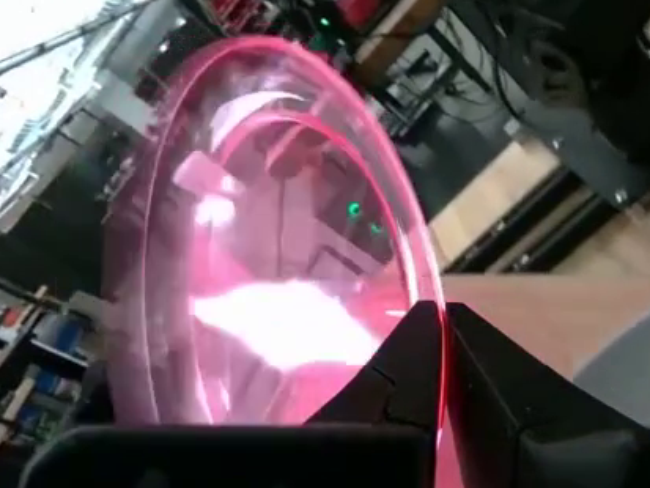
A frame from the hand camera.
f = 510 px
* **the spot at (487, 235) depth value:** 46.0 centimetres.
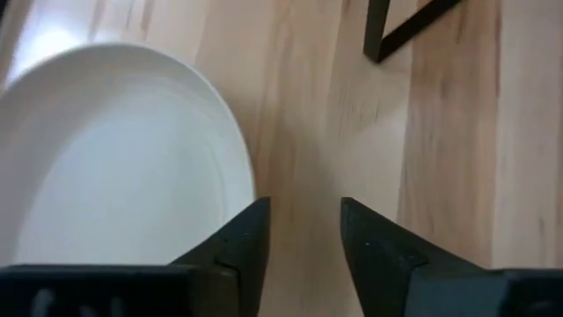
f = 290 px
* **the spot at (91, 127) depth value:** 19.2 centimetres.
